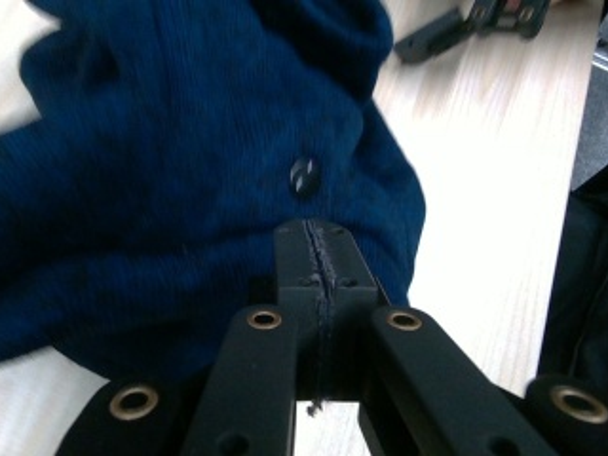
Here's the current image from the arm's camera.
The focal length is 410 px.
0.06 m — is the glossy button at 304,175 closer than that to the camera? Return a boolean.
False

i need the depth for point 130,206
Somewhere near 12.5 cm.

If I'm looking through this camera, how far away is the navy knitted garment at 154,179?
Roughly 12.4 cm from the viewpoint.

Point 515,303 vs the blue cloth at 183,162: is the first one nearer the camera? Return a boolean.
False

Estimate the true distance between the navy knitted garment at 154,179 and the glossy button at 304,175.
Roughly 4.7 cm in a straight line.

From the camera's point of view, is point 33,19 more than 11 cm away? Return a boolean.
True

